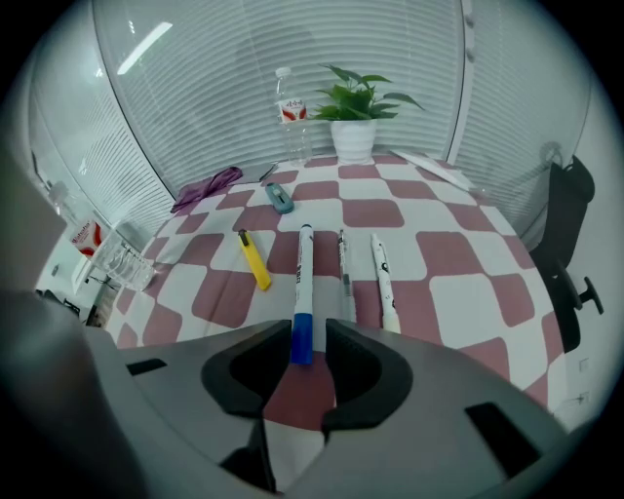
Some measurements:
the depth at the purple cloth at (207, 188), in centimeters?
Around 33.6 centimetres.
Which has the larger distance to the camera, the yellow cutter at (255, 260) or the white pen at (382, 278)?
The yellow cutter.
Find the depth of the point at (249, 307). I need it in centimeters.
Around 14.0 centimetres.
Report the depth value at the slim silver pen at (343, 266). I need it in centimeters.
Around 14.7 centimetres.
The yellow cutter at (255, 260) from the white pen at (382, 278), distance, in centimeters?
Around 13.8 centimetres.
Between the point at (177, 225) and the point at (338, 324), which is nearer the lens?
The point at (338, 324).
